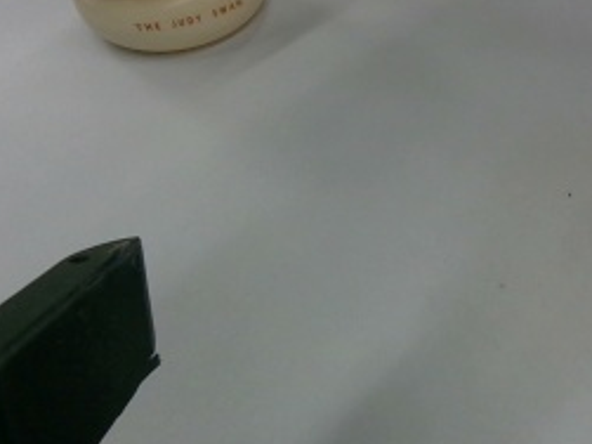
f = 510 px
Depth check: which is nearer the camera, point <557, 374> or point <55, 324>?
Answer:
Point <55, 324>
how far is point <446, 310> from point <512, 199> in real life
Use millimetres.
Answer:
59 mm
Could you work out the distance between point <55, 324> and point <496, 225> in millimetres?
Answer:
166 mm
